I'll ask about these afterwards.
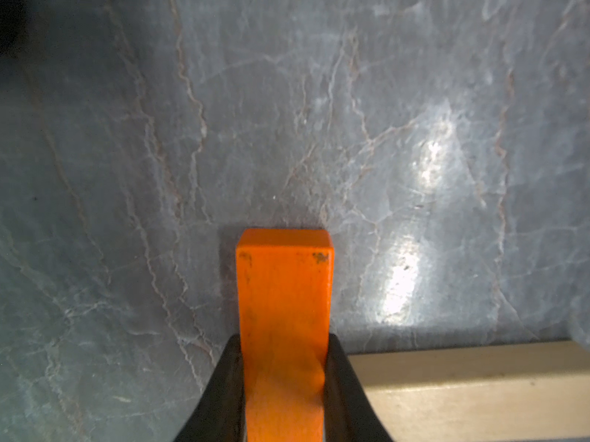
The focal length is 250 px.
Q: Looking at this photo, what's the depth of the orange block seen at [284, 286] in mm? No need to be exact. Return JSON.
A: {"estimate_mm": 74}
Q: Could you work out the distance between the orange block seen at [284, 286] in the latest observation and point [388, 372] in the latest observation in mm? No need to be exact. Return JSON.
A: {"estimate_mm": 55}
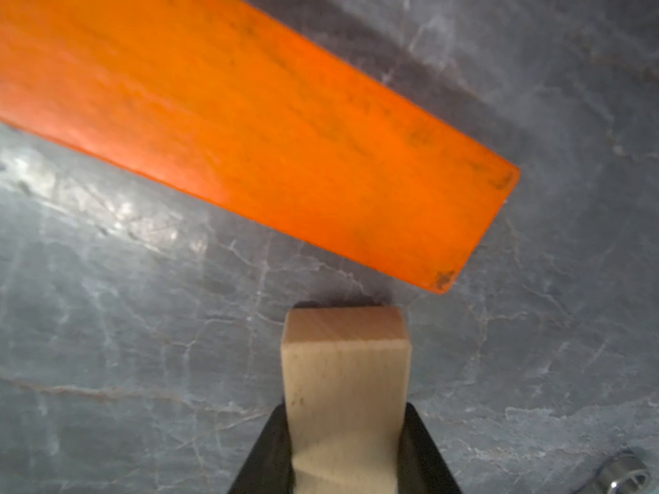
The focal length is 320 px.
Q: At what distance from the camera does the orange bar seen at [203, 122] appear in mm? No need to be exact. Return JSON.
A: {"estimate_mm": 52}
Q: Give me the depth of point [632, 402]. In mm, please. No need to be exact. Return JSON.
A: {"estimate_mm": 116}
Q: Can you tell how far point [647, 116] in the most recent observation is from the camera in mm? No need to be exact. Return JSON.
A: {"estimate_mm": 71}
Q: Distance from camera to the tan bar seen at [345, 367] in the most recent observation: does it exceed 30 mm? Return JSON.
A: {"estimate": true}
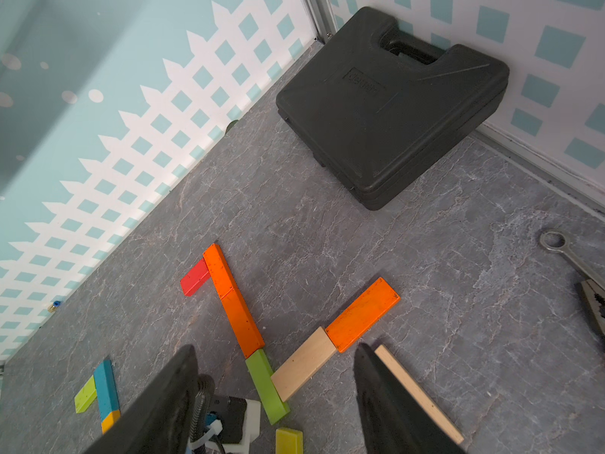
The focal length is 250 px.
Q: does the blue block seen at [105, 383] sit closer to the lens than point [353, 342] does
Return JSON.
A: {"estimate": false}
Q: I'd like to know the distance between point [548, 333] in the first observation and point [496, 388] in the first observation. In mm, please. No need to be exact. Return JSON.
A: {"estimate_mm": 33}
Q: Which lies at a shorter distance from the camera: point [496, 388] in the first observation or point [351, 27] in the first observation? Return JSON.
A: {"estimate": "point [351, 27] in the first observation"}
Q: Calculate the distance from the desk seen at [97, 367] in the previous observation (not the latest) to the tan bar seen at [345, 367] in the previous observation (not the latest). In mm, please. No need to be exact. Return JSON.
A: {"estimate_mm": 65}
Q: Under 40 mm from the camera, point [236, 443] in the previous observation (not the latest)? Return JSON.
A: {"estimate": false}
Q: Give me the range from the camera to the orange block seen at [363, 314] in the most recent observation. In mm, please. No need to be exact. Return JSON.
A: {"estimate_mm": 301}
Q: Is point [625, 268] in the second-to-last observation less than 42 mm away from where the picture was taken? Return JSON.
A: {"estimate": false}
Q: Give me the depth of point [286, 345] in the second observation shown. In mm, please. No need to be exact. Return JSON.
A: {"estimate_mm": 72}
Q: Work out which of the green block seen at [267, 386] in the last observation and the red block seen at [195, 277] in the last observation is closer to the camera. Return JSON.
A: {"estimate": "green block"}
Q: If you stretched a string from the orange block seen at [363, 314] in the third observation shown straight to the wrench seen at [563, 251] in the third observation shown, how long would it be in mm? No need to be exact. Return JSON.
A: {"estimate_mm": 188}
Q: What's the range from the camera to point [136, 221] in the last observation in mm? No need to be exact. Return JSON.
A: {"estimate_mm": 606}
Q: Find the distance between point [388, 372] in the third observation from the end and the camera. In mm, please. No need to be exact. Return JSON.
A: {"estimate_mm": 95}
